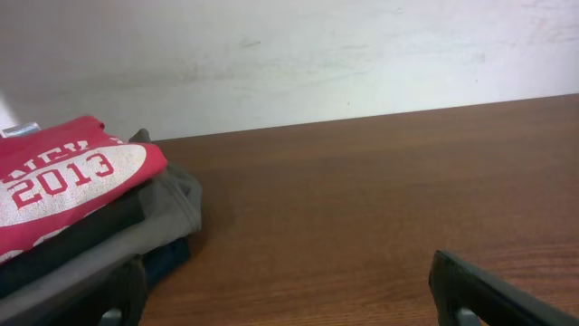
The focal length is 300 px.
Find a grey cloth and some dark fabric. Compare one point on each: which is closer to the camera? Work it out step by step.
Grey cloth: at (169, 198), depth ≈ 32.6 cm
Dark fabric: at (39, 261), depth ≈ 24.6 cm
Depths: 24.6 < 32.6
Closer to the camera: dark fabric
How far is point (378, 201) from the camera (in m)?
0.382
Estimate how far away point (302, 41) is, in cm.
54.3
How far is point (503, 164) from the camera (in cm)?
42.7
